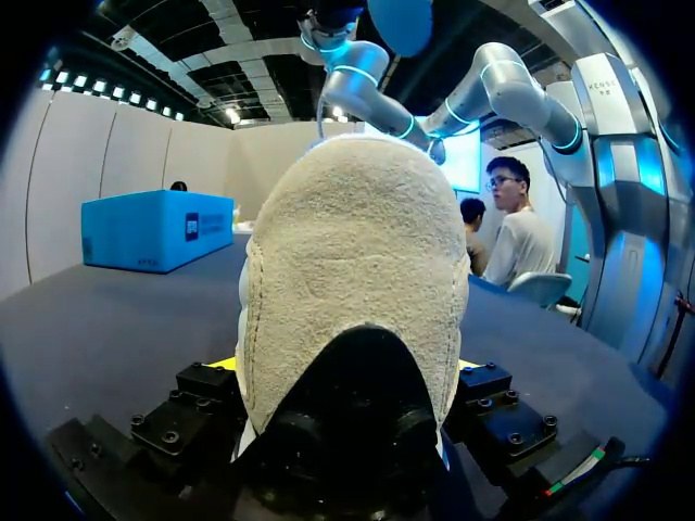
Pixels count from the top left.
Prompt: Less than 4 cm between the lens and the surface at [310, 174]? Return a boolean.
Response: False

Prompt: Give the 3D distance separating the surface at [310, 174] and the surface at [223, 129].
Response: About 294.9 cm

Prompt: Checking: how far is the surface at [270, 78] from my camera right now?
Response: About 331.4 cm

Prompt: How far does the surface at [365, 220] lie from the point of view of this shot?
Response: About 6.3 cm

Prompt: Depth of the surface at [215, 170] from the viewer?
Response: About 219.6 cm

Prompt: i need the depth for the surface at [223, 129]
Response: About 208.9 cm

